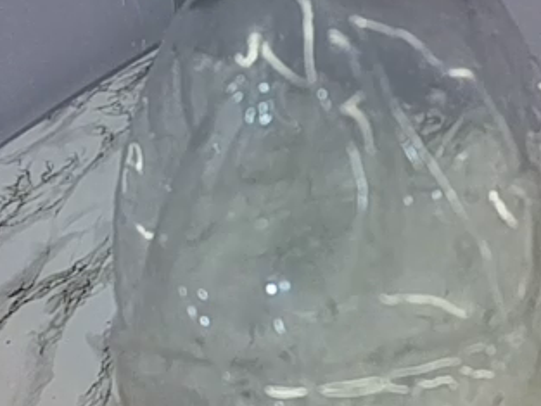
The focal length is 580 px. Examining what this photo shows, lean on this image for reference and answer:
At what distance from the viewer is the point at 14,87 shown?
637 mm

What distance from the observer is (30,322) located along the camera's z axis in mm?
432

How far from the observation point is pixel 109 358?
0.406m

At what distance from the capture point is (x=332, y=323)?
0.211ft

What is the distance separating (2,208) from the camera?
0.538 metres

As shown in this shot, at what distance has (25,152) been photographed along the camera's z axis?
1.995 feet

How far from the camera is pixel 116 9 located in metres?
0.729

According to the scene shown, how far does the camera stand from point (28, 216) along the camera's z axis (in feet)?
1.728

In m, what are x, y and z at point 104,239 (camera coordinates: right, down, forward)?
(-0.146, 0.032, 0.502)

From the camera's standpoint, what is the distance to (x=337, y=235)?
2.61 inches

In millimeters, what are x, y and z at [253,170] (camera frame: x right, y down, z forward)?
(-2, -4, 70)

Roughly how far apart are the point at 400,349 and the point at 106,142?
1.934 ft

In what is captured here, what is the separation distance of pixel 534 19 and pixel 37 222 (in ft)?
1.819

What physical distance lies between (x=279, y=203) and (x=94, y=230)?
0.469 meters

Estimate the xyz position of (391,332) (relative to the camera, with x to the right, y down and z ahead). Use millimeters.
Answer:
(13, 15, 64)
